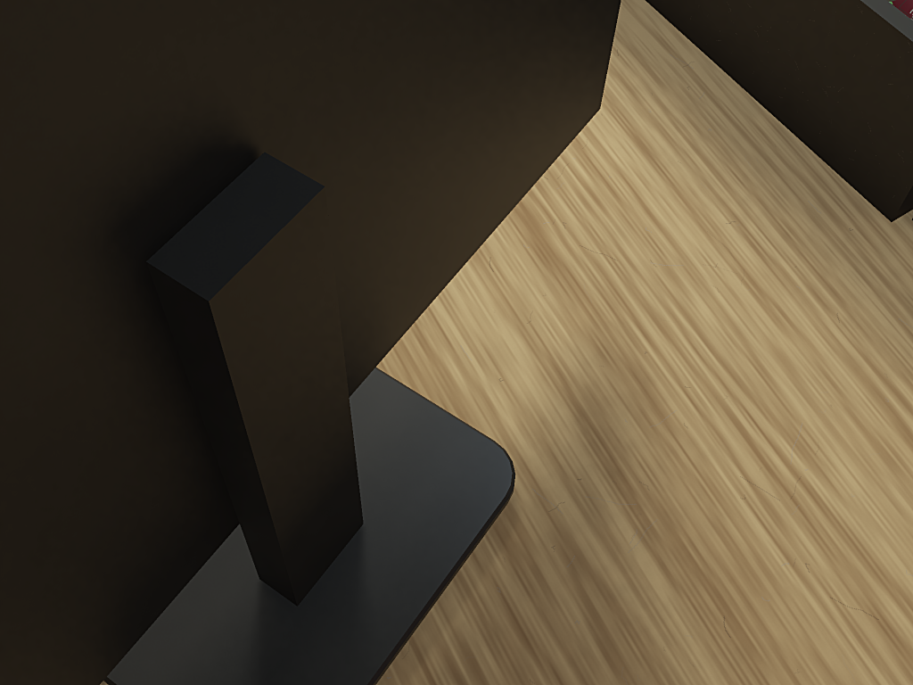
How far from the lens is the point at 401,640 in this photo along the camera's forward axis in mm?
538

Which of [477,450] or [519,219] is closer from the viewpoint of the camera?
[477,450]

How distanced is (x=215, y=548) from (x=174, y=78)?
0.256 meters

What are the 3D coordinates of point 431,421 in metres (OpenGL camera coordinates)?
(-0.014, -0.044, -0.605)

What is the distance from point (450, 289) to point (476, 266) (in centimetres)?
2.4

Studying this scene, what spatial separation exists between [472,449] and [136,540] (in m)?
0.224

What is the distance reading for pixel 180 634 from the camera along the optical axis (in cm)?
53.6

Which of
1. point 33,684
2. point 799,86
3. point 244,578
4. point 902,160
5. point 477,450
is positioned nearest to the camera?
point 33,684

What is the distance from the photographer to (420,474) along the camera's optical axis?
0.587 metres

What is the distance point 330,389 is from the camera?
0.435 meters

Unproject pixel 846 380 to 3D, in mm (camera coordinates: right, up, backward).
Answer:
(231, -22, -639)

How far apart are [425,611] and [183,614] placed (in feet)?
0.400

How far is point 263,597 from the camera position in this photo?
54.7 cm

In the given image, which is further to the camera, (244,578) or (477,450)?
(477,450)

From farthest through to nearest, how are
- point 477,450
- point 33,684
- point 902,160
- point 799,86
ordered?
point 799,86
point 902,160
point 477,450
point 33,684

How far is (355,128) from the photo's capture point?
39.8 centimetres

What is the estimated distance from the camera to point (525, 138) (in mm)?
561

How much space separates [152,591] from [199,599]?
3.80 inches

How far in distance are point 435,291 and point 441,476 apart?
4.05 inches

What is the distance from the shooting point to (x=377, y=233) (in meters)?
0.463

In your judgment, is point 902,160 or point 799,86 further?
point 799,86

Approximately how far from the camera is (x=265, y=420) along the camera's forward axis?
0.396 m

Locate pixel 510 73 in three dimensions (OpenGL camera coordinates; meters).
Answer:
(0.025, 0.124, -0.498)
